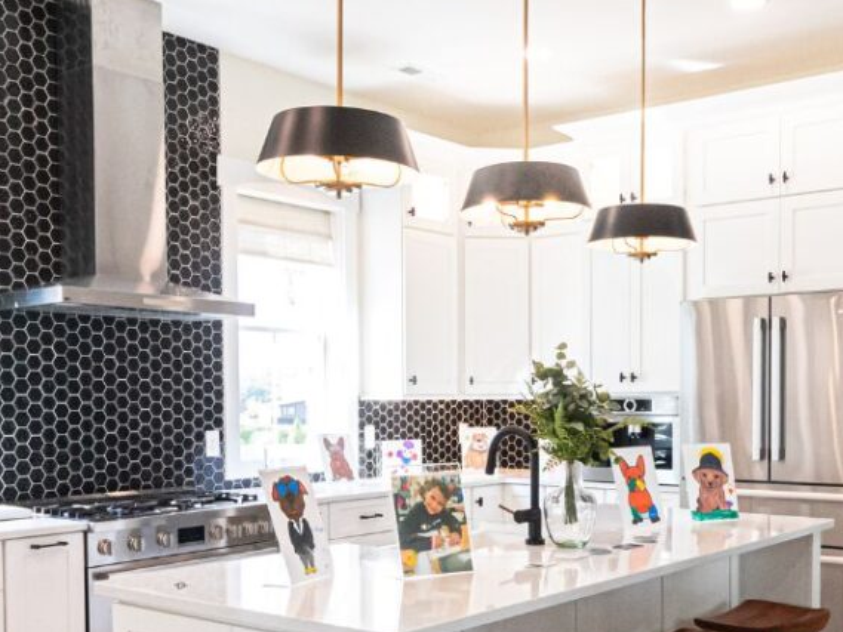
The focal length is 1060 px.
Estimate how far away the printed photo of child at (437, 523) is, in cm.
262.1
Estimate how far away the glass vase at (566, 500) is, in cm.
305.9
